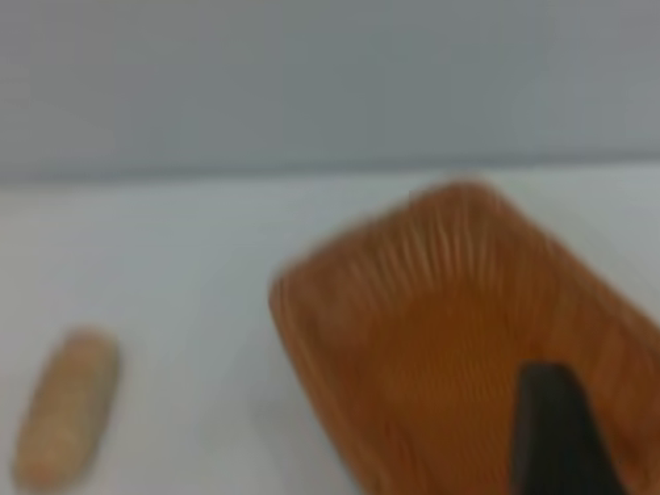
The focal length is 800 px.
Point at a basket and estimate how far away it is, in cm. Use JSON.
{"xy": [409, 323], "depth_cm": 64.8}
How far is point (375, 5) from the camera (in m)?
0.667
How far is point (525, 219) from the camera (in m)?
0.609
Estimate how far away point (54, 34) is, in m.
0.721
